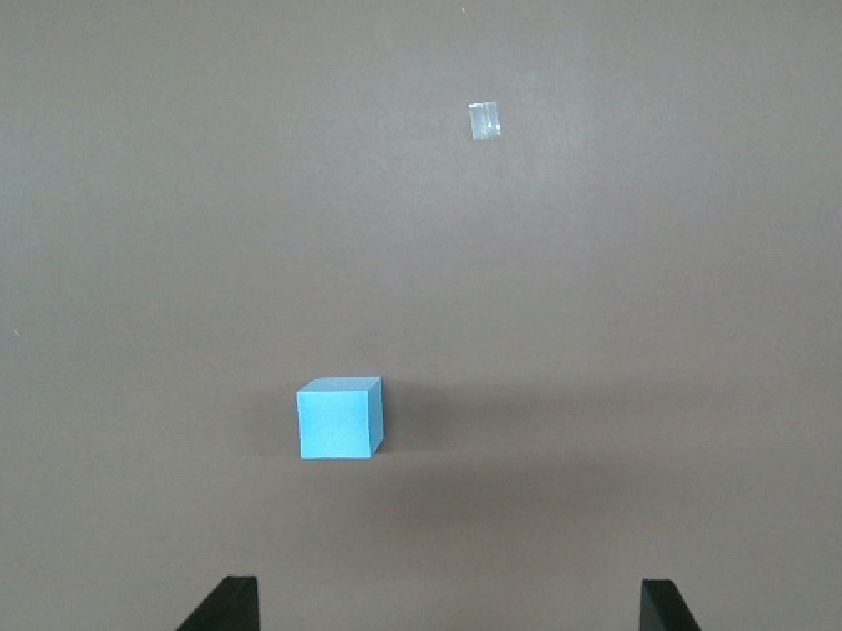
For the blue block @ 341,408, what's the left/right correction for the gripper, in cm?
11.8cm to the left
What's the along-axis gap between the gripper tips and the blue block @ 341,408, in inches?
roughly 15.0in
